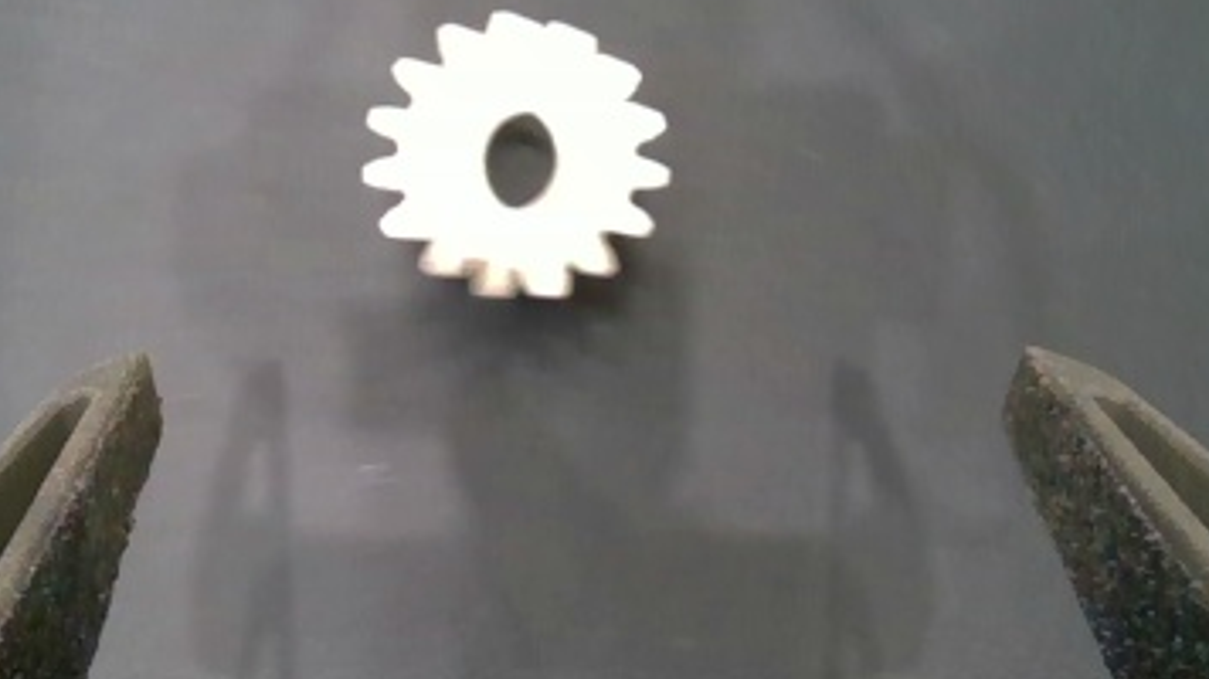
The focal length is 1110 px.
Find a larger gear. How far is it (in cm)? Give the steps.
Pixel: (521, 72)
Opposite edges: (472, 284), (559, 23)
Size in pixels = √((559 − 472)² + (284 − 23)²) = 275 px
Actual size ≈ 4.1 cm
Depth = focal length × actual size ÷ size in pixels = 1110 × 4.1 ÷ 275 = 16.5 cm
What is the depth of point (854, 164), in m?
0.191
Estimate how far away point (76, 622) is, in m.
0.103
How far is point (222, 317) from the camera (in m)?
0.194
